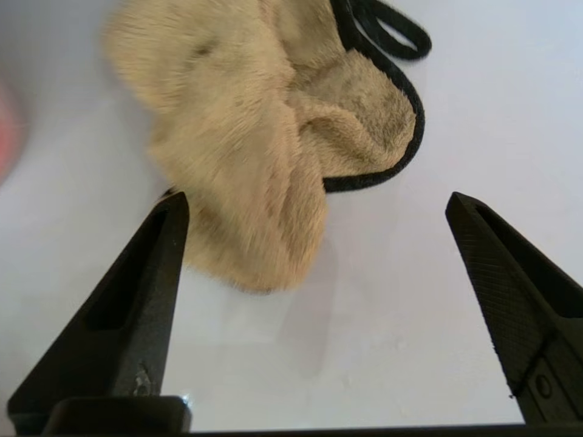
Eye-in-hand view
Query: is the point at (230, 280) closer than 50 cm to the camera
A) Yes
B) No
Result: A
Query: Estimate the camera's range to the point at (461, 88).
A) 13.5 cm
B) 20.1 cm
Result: B
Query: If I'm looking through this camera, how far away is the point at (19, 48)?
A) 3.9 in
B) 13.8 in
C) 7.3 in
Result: C
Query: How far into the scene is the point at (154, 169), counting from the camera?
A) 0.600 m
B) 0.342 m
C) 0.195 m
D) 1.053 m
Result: C
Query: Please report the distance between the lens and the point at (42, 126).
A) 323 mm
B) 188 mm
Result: B
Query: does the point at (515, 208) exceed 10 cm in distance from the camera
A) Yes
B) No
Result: A
